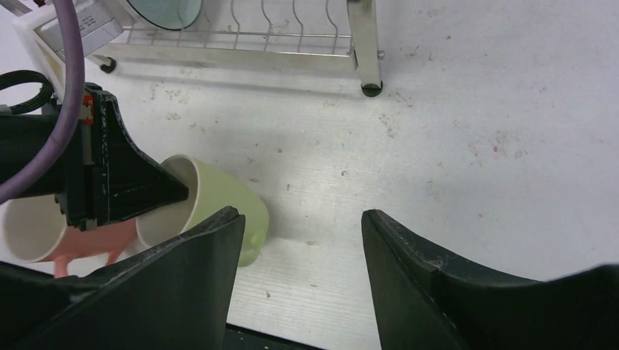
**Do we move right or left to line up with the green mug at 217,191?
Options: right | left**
left

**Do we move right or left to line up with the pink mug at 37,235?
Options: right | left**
left

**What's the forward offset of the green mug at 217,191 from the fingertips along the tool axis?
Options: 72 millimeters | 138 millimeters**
72 millimeters

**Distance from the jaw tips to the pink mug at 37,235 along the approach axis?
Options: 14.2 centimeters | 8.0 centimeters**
8.0 centimeters

